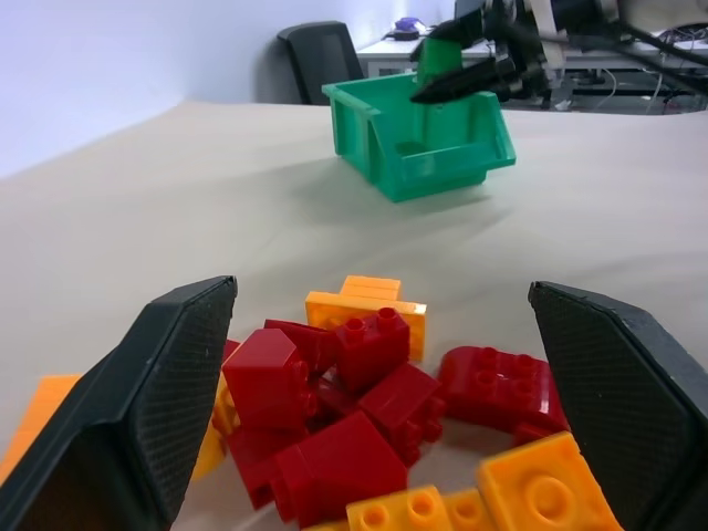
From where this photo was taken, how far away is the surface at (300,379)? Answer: About 7.0 inches
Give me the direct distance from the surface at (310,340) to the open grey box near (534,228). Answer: Not in frame
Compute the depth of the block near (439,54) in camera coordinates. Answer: About 14.0 inches
